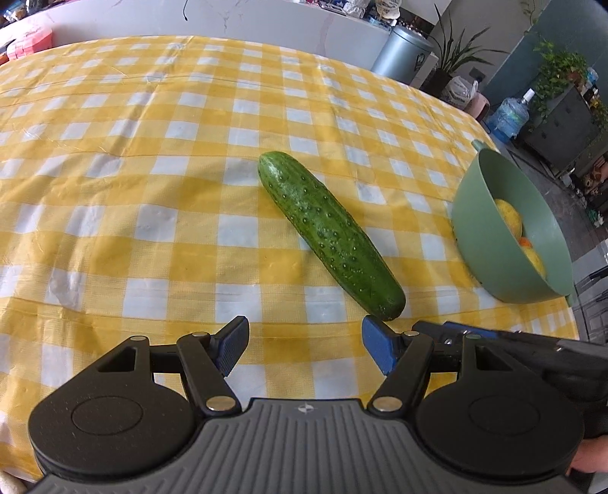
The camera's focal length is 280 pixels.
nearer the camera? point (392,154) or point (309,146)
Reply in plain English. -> Going with point (309,146).
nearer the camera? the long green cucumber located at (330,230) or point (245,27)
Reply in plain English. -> Going with the long green cucumber located at (330,230).
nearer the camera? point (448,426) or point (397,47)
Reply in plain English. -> Going with point (448,426).
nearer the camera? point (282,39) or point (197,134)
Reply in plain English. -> Going with point (197,134).
